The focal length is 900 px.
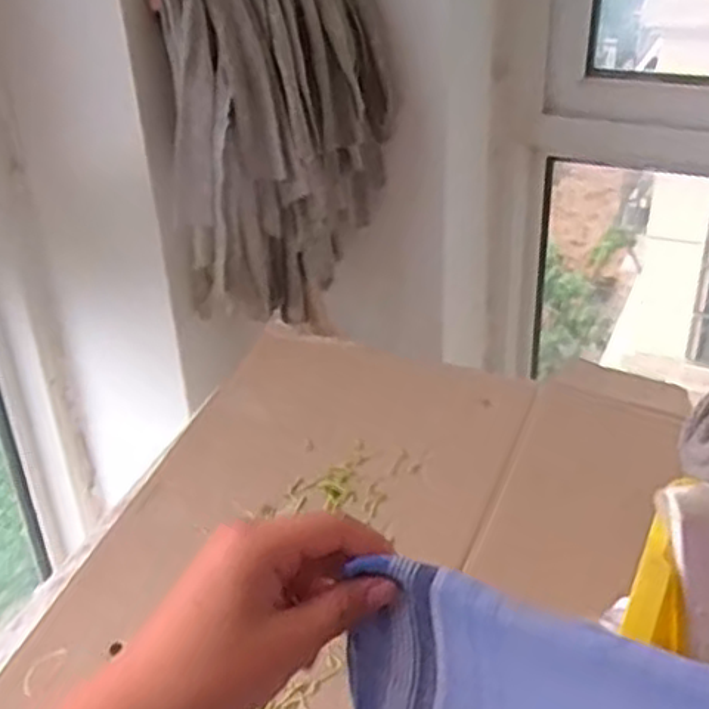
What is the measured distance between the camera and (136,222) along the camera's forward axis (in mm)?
1081

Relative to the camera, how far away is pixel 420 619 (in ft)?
1.178

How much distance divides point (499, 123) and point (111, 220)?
20.14 inches

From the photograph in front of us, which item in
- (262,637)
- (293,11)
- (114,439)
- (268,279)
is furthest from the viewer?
(114,439)

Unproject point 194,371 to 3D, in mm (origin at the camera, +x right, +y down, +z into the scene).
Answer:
(-185, 20, 1032)

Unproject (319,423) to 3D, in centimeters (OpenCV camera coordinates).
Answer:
(-2.8, 5.5, 71.7)

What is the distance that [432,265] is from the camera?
3.563 feet

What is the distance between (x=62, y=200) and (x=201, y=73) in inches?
10.94

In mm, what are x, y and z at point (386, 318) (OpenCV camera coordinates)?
(39, -45, 1106)

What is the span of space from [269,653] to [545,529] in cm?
30.6

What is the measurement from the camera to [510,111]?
1.166 metres

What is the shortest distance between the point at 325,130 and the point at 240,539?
64.3 cm

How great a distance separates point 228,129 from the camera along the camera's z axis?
853mm

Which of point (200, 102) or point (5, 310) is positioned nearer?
point (200, 102)

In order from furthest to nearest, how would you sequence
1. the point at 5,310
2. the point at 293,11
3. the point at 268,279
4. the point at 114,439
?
the point at 114,439
the point at 5,310
the point at 268,279
the point at 293,11

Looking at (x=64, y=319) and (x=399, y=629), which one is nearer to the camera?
(x=399, y=629)

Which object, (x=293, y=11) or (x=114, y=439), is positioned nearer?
(x=293, y=11)

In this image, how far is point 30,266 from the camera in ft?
3.401

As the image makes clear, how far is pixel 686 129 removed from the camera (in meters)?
1.108

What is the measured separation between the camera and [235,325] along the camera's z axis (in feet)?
3.331

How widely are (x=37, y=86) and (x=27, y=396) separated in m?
0.396

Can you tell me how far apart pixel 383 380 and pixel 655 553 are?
0.303 m

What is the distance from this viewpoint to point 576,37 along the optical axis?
1.075 metres
